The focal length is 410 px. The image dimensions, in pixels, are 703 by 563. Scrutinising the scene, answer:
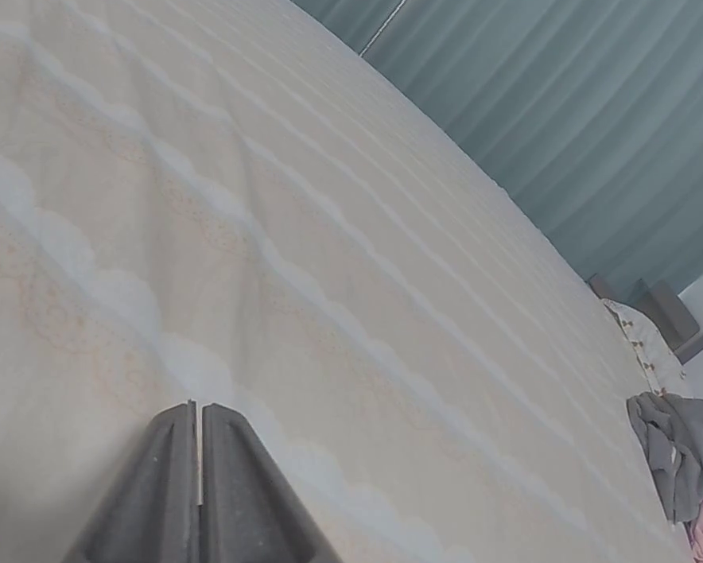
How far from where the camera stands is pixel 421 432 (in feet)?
0.62

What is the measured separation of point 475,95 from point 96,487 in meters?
1.61

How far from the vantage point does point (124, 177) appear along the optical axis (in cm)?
13.5

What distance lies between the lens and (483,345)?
1.018 feet

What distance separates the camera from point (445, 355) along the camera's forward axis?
0.25m

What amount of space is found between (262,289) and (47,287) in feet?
0.28

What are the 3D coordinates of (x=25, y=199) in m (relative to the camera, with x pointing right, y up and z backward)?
(-0.097, 0.022, -0.096)

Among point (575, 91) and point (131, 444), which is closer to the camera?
point (131, 444)

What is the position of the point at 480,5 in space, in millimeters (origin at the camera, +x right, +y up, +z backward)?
(508, 903, -1265)

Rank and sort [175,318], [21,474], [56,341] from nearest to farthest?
[21,474] → [56,341] → [175,318]

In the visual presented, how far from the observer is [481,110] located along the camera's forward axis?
1.46m

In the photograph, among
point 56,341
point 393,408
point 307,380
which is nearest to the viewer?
point 56,341

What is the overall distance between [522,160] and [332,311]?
61.67 inches

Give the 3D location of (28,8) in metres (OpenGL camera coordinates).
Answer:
(-0.169, 0.151, -0.145)

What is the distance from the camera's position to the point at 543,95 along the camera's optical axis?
1.41 meters

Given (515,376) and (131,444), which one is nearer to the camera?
(131,444)

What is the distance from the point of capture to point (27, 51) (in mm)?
129

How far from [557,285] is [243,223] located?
78.3 centimetres

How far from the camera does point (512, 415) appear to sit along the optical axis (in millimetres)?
279

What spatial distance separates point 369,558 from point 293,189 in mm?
182

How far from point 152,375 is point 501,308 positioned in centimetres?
35.2

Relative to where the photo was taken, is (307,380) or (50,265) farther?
(307,380)

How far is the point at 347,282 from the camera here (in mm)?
217
